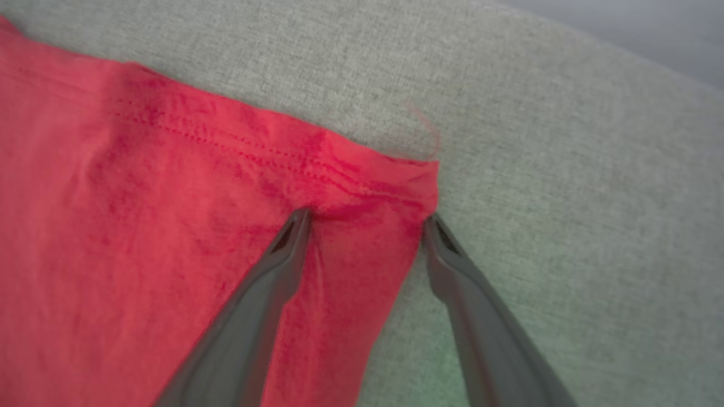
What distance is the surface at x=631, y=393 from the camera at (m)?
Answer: Roughly 0.096 m.
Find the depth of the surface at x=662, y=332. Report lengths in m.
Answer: Roughly 0.097 m.
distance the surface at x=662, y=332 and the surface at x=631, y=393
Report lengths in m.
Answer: Roughly 0.026 m.
